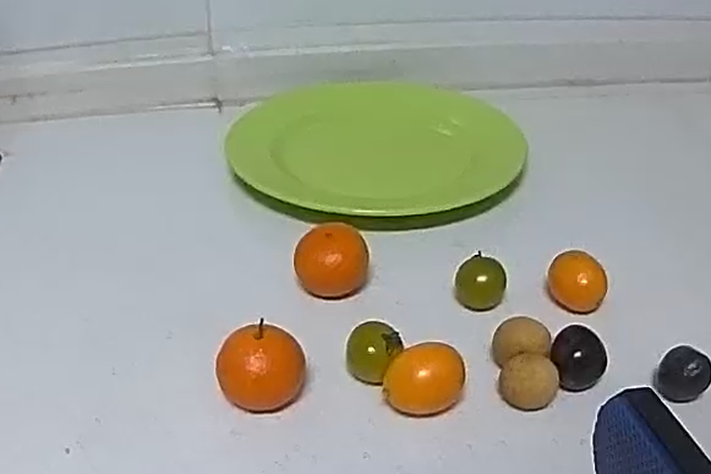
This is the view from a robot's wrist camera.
Please tell me whether the green plate at (378, 151) or the green fruit at (371, 344) is farther from the camera. Tell me briefly.
Answer:
I'd go with the green plate.
Ignore everything else; how wide is the small orange at (263, 366) (cm)? A rough figure will do. Tell me briefly.
Answer:
Looks like 4 cm.
Estimate how far from the lens the small orange at (263, 366) is. Give it in cm. A rough figure will do. Tell me briefly.
Answer:
I'd estimate 32 cm.
